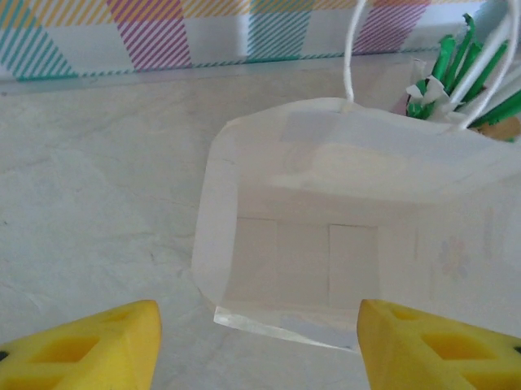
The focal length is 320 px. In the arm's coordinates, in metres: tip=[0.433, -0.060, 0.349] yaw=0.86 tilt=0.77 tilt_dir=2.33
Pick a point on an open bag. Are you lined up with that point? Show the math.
Open bag: pixel (326, 236)
Spot straight below the gripper: (244, 308)
Gap right in the image ≈ 0.123 m
Gap up in the image ≈ 0.085 m
Image right, in the arm's axes = (cos(yaw), sin(yaw)) = (cos(0.86), sin(0.86)) = (0.652, 0.758)
Image up, in the arm's axes = (-sin(yaw), cos(yaw)) = (-0.758, 0.652)
Move = gap right × image right + gap up × image up = 0.123 × (0.652, 0.758) + 0.085 × (-0.758, 0.652) = (0.016, 0.149) m
Target = tip + move = (0.433, -0.060) + (0.016, 0.149) = (0.449, 0.089) m
Length of the move = √(0.016² + 0.149²) = 0.150 m
Lined up (within 0.02 m)? 0.150 ≥ 0.02, so no
